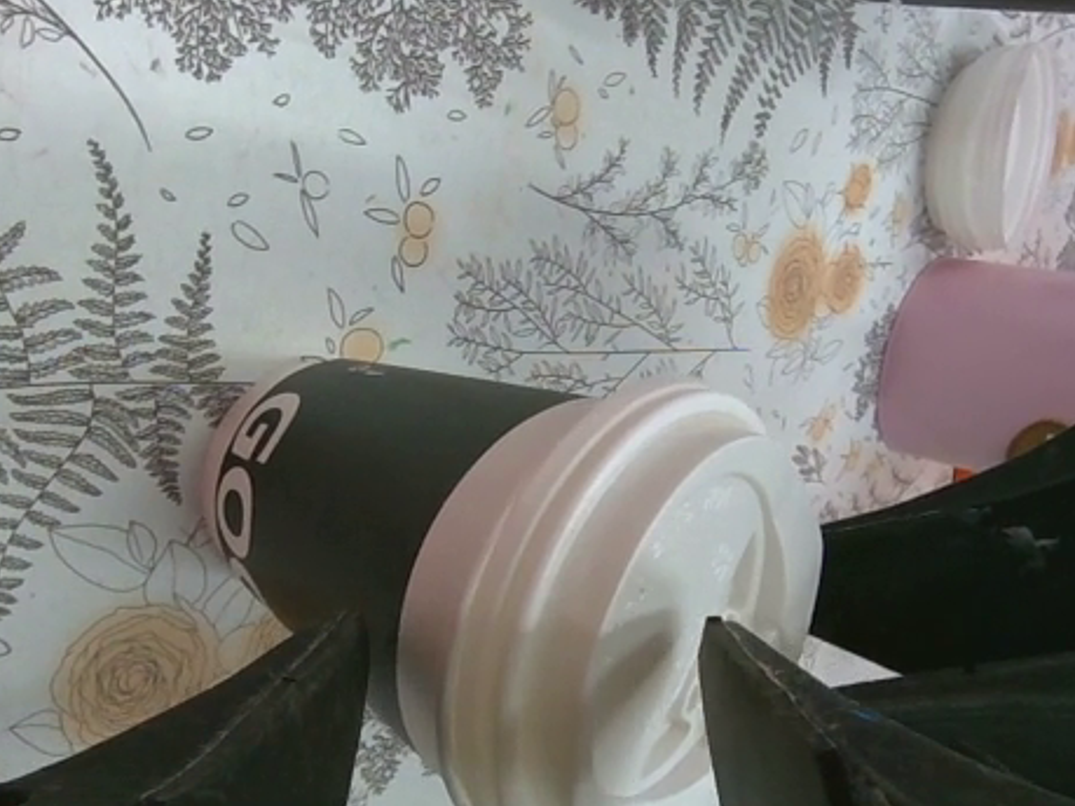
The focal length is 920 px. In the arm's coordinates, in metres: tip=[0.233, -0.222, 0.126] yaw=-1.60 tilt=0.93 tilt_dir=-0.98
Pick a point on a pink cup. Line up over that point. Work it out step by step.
Pink cup: at (998, 350)
Where the gripper would land: (533, 639)
Offset right in the picture ~ 0.357 m
Offset up in the picture ~ -0.010 m (measured parallel to the ground, though from here the point appears above the landing spot)
Picture right, in the arm's axes = (cos(yaw), sin(yaw)) = (cos(-1.60), sin(-1.60)) = (-0.029, -1.000)
Picture up, in the arm's axes = (-sin(yaw), cos(yaw)) = (1.000, -0.029)
Move = offset right * picture right + offset up * picture up = 0.357 * (-0.029, -1.000) + (-0.010) * (1.000, -0.029) = (-0.020, -0.357) m
New position = tip + move = (0.233, -0.222) + (-0.020, -0.357) = (0.213, -0.579) m
Length of the move = sqrt((-0.020)**2 + (-0.357)**2) = 0.358 m
Already lined up (within 0.02 m)? 0.358 >= 0.02, so no
